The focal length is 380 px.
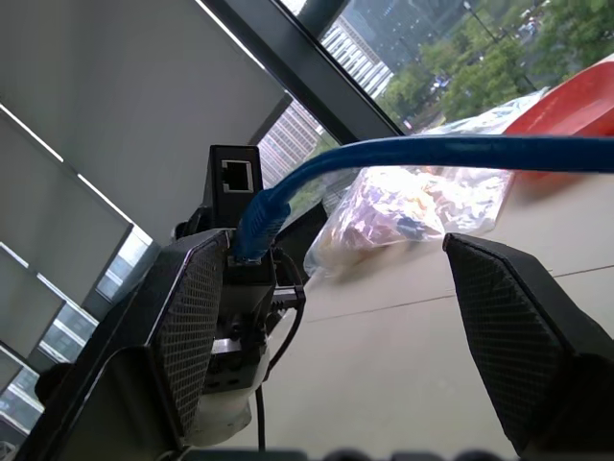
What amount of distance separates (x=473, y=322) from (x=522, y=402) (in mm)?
22

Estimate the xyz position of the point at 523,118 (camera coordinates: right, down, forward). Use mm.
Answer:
(269, -136, 455)

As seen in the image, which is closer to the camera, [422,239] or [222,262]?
[222,262]

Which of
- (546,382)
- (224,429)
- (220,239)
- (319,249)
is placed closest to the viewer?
(546,382)

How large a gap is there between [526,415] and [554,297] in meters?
0.022

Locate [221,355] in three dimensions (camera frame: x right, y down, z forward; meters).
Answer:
(-0.043, 0.067, 0.201)

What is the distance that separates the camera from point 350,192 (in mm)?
702

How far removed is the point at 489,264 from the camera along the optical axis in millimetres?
79

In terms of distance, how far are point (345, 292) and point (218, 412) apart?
38.0 centimetres

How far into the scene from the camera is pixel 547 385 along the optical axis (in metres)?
0.062

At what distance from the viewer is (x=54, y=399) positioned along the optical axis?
55 millimetres

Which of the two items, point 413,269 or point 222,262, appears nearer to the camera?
point 222,262

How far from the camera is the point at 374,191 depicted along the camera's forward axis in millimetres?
616

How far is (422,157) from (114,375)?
63 mm

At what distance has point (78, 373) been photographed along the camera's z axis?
0.056 m

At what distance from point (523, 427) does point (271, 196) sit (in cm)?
7.1

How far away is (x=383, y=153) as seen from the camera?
0.238ft

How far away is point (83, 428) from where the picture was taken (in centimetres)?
5.4

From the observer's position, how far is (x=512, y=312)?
70 mm

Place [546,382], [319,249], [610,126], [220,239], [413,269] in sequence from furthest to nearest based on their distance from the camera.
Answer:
[319,249] → [413,269] → [610,126] → [220,239] → [546,382]

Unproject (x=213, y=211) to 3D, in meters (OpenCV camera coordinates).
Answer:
(-0.044, -0.009, 0.188)

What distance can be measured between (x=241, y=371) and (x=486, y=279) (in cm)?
16.1

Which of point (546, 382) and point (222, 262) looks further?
point (222, 262)
